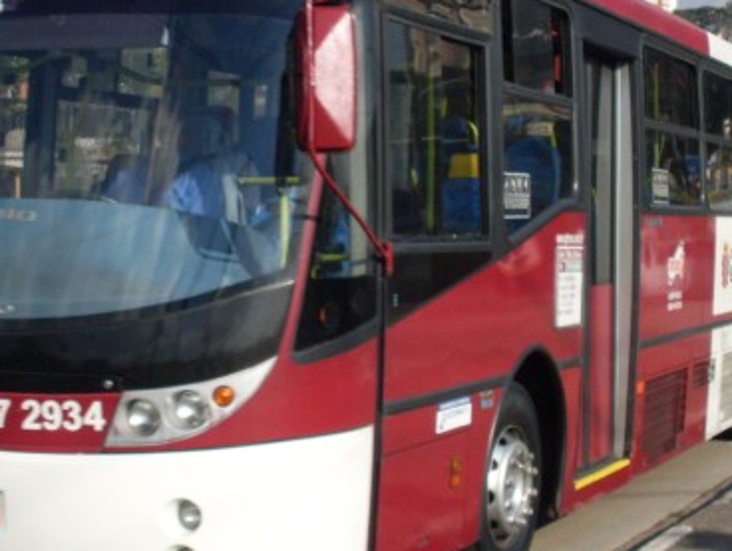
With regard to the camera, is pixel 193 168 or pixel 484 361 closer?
pixel 193 168

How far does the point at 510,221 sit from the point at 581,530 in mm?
2425

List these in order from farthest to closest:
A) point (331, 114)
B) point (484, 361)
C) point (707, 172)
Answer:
1. point (707, 172)
2. point (484, 361)
3. point (331, 114)

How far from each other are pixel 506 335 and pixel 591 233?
153 centimetres

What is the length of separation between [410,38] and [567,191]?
2.03 m

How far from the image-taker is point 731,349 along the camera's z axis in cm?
1124

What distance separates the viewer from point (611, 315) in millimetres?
8643

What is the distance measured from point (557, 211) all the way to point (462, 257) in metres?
1.34

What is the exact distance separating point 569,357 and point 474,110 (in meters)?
1.70

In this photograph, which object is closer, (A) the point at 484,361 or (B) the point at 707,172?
(A) the point at 484,361

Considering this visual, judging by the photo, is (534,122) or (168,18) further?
(534,122)

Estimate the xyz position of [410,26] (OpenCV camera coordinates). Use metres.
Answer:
(0.18, -1.00, 6.07)

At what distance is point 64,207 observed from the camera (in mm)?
5412

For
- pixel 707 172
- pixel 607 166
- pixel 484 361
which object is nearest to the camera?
pixel 484 361

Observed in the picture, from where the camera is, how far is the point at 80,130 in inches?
217

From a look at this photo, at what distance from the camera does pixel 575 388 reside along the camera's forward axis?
793 cm

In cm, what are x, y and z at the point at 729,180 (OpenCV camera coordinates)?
(268, -71, 1124)

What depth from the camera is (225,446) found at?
515cm

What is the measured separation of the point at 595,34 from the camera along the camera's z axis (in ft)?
27.5

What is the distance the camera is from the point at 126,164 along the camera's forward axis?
5.40 meters

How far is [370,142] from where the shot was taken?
5.70 metres

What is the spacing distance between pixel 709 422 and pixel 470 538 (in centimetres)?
448

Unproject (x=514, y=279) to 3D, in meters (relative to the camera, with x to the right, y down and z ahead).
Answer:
(0.68, 0.02, 7.03)
